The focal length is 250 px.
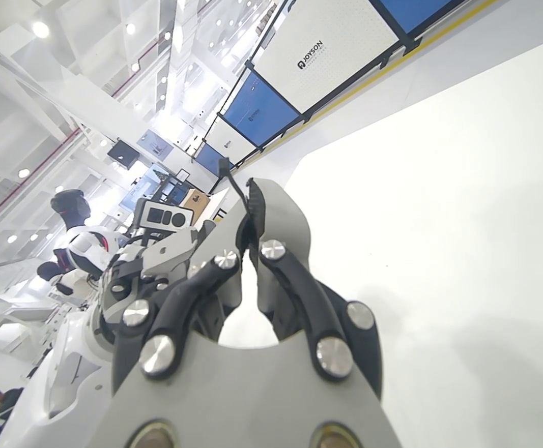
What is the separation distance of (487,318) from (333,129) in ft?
7.379

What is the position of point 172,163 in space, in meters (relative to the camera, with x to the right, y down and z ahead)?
(-2.223, -1.410, 4.919)

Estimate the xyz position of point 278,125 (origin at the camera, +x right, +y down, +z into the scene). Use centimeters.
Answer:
(11.8, -149.8, 329.9)

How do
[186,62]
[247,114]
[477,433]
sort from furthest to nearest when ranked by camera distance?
1. [186,62]
2. [247,114]
3. [477,433]

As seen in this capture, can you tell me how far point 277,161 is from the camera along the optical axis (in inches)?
115.07

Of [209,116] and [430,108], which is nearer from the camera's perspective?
[430,108]

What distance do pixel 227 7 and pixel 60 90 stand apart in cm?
413.7

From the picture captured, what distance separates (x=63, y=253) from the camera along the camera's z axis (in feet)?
4.304

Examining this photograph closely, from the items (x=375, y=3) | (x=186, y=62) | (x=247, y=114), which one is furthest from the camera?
(x=186, y=62)

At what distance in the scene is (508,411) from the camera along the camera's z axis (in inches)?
6.58

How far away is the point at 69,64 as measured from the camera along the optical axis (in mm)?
4055

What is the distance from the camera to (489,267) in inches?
8.37

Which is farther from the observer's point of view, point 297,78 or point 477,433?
point 297,78

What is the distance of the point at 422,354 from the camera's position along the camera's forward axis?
21.7cm

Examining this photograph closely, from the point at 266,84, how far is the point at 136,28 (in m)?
4.313

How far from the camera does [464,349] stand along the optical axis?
0.198 meters

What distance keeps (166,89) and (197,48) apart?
4.347ft

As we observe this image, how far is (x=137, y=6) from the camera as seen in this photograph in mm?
4181

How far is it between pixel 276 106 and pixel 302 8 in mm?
1147

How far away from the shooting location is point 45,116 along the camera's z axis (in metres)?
4.264

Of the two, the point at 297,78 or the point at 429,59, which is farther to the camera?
the point at 297,78

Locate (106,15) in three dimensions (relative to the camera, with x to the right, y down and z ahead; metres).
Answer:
(-3.401, -4.318, 3.962)

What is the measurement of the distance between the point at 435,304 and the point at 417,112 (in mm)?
324
